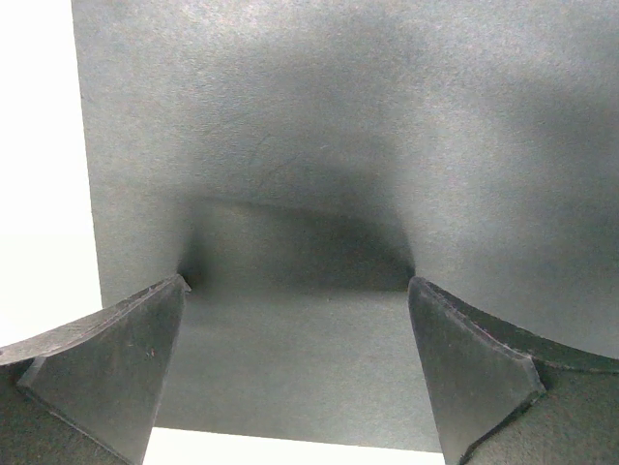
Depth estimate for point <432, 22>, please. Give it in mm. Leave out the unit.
116
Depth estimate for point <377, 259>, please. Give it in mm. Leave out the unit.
150
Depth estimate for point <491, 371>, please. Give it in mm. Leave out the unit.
82
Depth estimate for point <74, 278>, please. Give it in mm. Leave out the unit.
152
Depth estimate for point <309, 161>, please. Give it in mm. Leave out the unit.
133
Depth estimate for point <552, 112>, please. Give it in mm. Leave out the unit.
127
